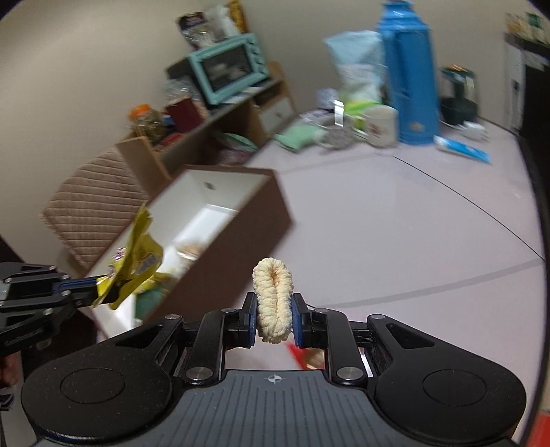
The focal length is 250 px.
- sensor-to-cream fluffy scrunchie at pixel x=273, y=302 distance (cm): 13
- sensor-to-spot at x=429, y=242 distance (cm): 34
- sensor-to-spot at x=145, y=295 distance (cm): 40
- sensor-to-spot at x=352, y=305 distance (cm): 32
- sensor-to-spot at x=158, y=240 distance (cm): 51
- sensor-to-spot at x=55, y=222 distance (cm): 71
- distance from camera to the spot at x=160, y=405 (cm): 4
